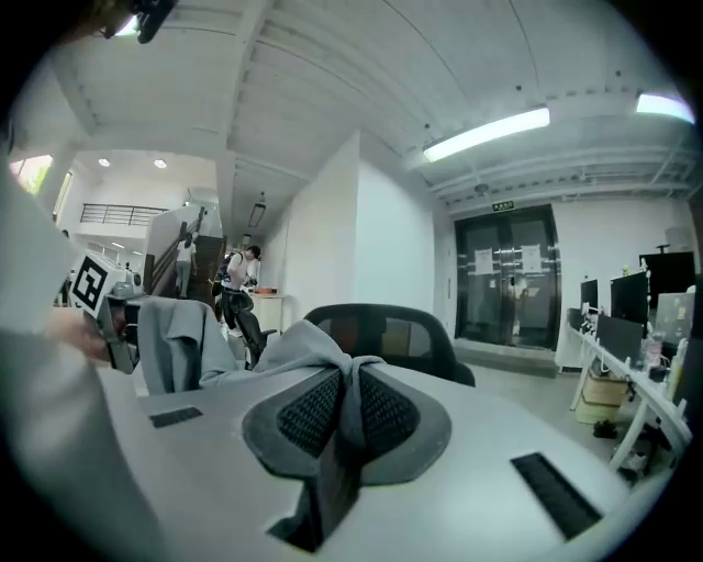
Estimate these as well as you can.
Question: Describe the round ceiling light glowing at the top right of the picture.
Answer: The glowing ceiling light at the top right is not round; it is a long, straight-sided fixture.

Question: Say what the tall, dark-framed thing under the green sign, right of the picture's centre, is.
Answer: Glass double doors

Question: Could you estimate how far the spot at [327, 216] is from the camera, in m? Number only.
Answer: 1.73

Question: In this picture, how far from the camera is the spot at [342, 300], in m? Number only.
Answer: 1.41

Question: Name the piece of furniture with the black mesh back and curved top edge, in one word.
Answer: Chair

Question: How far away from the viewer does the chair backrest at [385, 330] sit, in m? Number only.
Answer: 0.33

